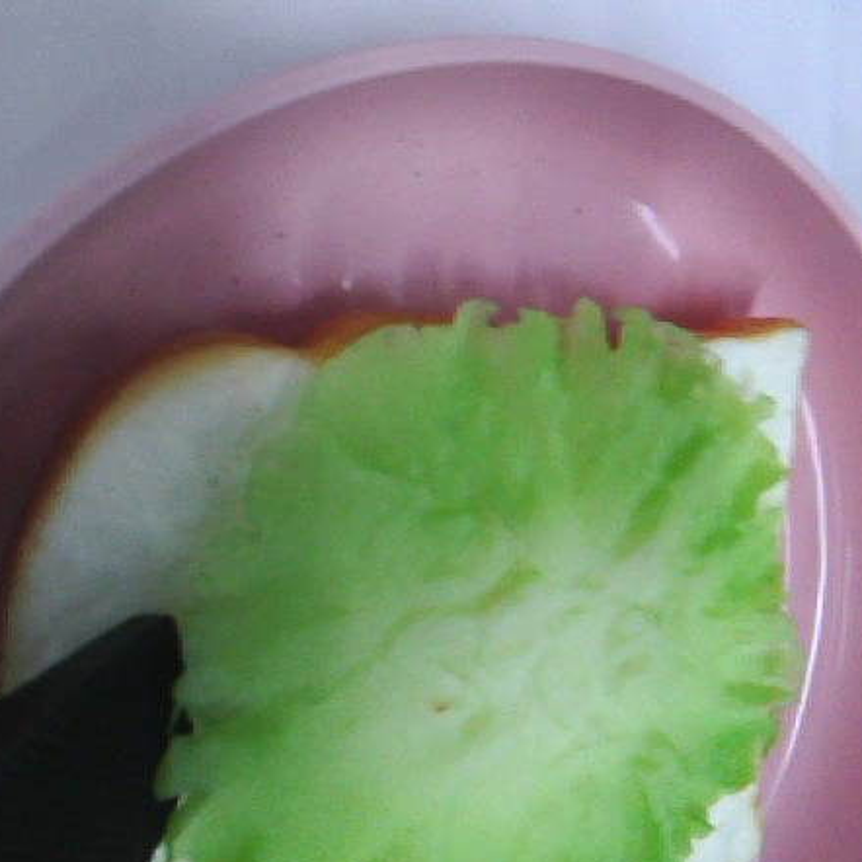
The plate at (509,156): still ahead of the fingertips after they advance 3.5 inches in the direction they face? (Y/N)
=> N
